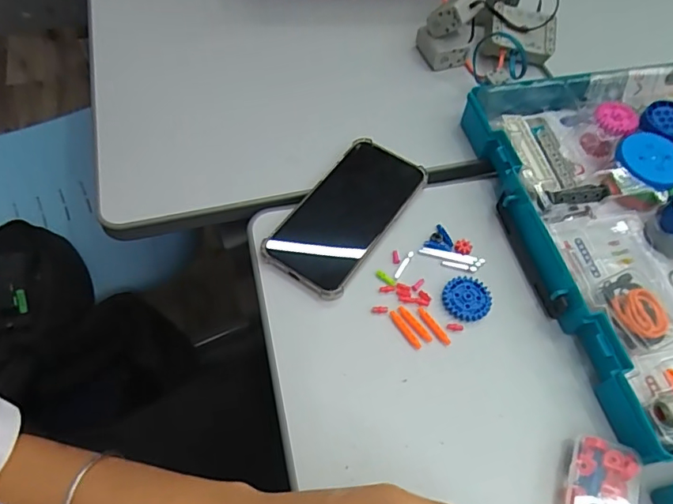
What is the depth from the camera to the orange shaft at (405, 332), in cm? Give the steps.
Edges: (391, 310), (419, 349)
Real size parallel to the image plane ≈ 3.8 cm
Size in pixels = √((419 − 391)² + (349 − 310)²) = 48 px
Focal length ≈ 500 px
Depth = focal length × real size ÷ size in pixels = 500 × 3.8 ÷ 48 = 39.6 cm
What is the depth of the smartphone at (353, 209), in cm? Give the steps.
Edges: (389, 151), (292, 277)
Real size parallel to the image plane ≈ 14.5 cm
Size in pixels = √((389 − 292)² + (277 − 151)²) = 159 px
Depth = focal length × real size ÷ size in pixels = 500 × 14.5 ÷ 159 = 45.6 cm
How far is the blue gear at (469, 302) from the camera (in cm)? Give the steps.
Edges: (441, 299), (492, 299)
Real size parallel to the image plane ≈ 4.2 cm
Size in pixels = 492 − 441 = 51 px
Depth = focal length × real size ÷ size in pixels = 500 × 4.2 ÷ 51 = 41.2 cm
